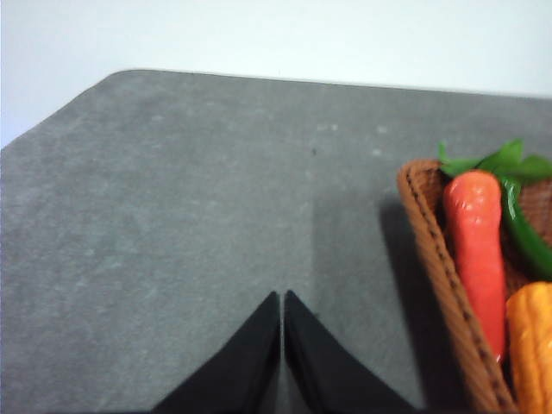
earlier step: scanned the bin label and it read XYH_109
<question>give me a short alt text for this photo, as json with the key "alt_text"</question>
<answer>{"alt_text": "a brown container of toy-like vegetables at the right edge of a dark grey surface"}</answer>
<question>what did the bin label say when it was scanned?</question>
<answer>the bin label read XYH_109.</answer>
<question>Need depth of the basket at (x=440, y=275) from the camera. In cm, please. Answer in a sentence.</question>
<answer>The camera depth at the basket at (x=440, y=275) is 22.1 cm.</answer>
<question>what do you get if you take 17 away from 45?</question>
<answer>45 minus 17 is 28.</answer>
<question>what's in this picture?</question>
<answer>a mostly empty dark grey surface against a pale background, with a brown container holding red, green and orange-yellow vegetable-like items on the right and a dark gripper tip at the bottom.</answer>
